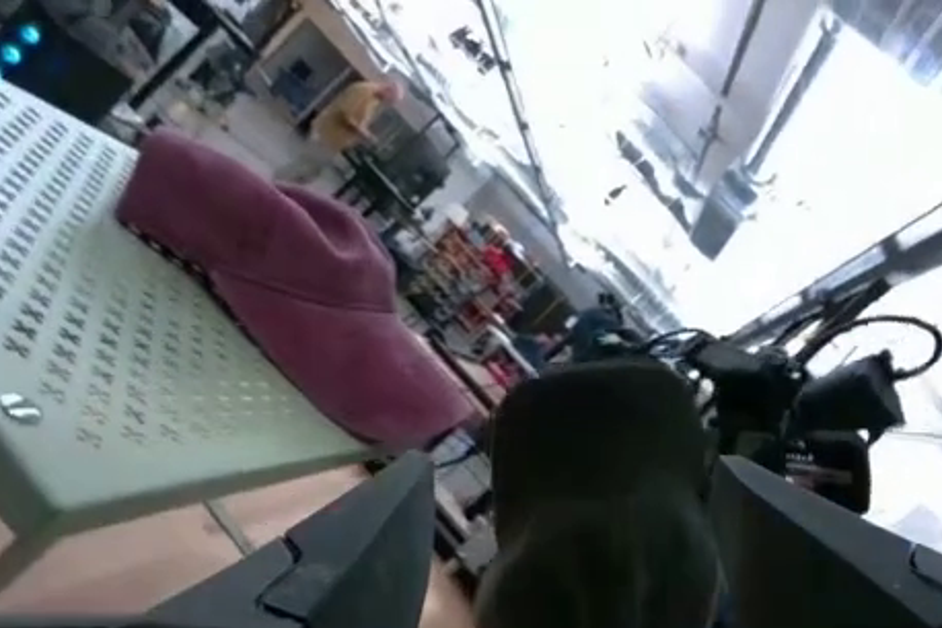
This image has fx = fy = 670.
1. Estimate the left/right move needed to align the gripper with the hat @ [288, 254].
4.7 inches to the left
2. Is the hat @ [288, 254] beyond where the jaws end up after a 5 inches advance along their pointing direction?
Yep
